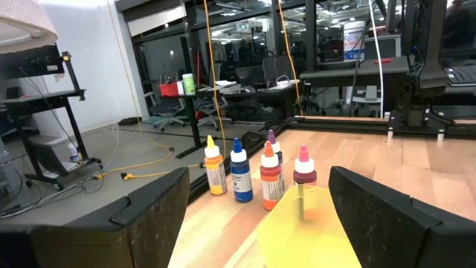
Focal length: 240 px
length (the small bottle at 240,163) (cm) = 12.3
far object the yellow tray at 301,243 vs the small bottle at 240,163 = small bottle
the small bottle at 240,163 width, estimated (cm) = 3.4
